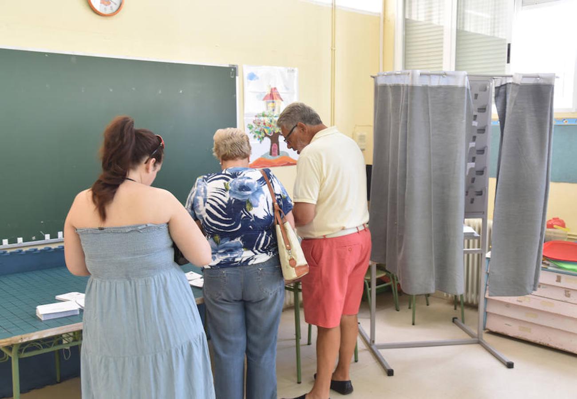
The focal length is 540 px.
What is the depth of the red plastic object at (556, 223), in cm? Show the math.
Endpoints: (546, 223), (565, 223)
Physical size ≈ 13.4 cm
Size in the image = 565 − 546 = 19 px
Depth = focal length × physical size ÷ size in the image = 540 × 13.4 ÷ 19 = 380.8 cm
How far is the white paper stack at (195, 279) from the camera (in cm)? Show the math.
Endpoints: (186, 279), (203, 279)
Physical size ≈ 8.4 cm
Size in the image = 203 − 186 = 17 px
Depth = focal length × physical size ÷ size in the image = 540 × 8.4 ÷ 17 = 266.8 cm
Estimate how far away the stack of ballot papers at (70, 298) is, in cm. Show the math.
Endpoints: (55, 296), (84, 306)
Physical size ≈ 13.6 cm
Size in the image = √((84 − 55)² + (306 − 296)²) = 31 px
Depth = focal length × physical size ÷ size in the image = 540 × 13.6 ÷ 31 = 236.9 cm
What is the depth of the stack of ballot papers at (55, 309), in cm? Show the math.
Endpoints: (36, 314), (80, 306)
Physical size ≈ 18.3 cm
Size in the image = √((80 − 36)² + (314 − 306)²) = 45 px
Depth = focal length × physical size ÷ size in the image = 540 × 18.3 ÷ 45 = 219.6 cm
